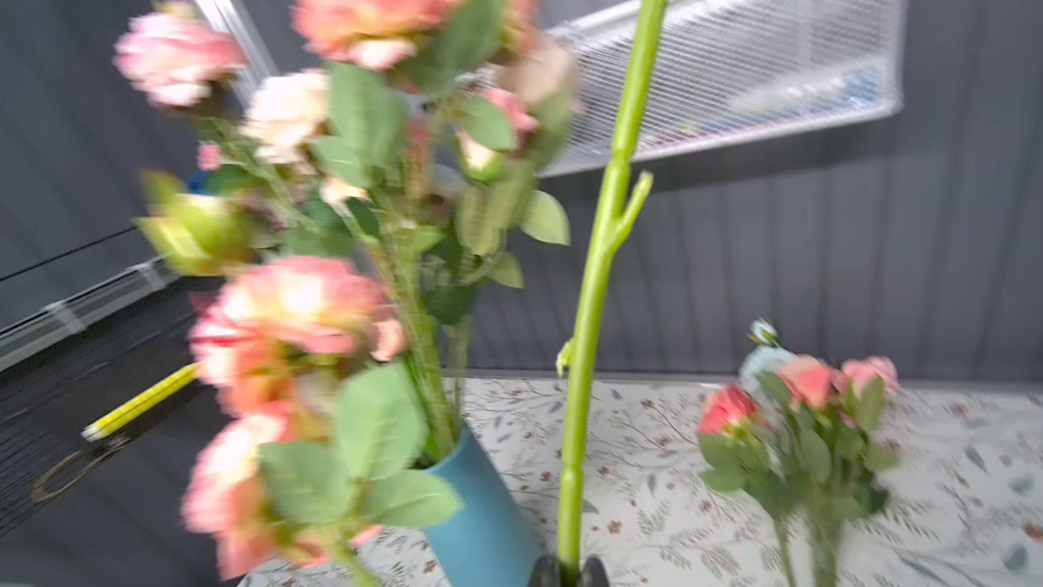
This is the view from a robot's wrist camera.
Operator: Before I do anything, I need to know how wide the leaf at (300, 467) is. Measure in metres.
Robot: 0.033 m or so.
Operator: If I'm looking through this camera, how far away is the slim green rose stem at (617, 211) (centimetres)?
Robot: Looks like 8.6 cm.
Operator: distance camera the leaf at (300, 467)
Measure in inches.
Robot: Approximately 7.0 in.
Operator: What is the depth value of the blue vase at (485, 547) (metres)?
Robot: I'd estimate 0.407 m.
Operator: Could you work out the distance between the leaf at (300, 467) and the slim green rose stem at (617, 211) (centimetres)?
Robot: Around 16.6 cm, point to point.
